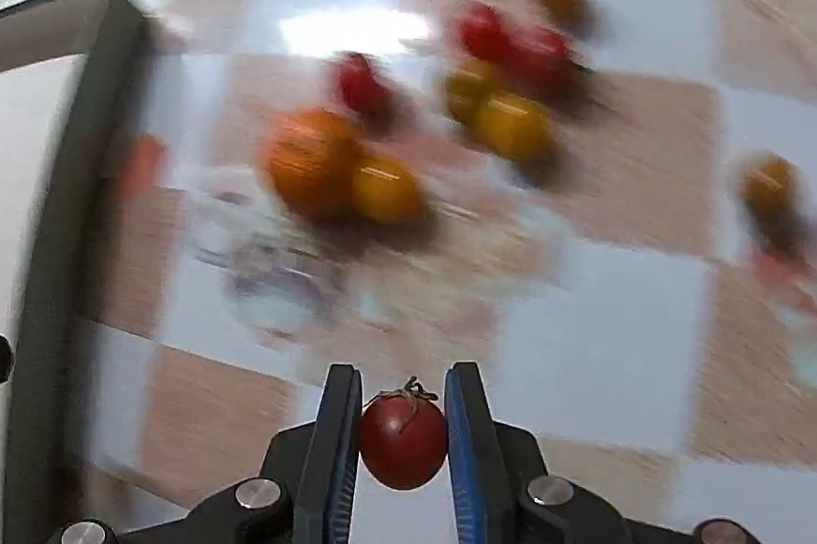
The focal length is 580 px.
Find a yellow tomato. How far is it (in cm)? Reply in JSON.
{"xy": [514, 129], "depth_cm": 17.8}
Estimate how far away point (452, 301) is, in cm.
18.9
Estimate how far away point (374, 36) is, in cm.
22.1
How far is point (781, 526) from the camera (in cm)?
14.0
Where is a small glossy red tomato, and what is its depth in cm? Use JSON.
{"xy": [358, 82], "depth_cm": 19.8}
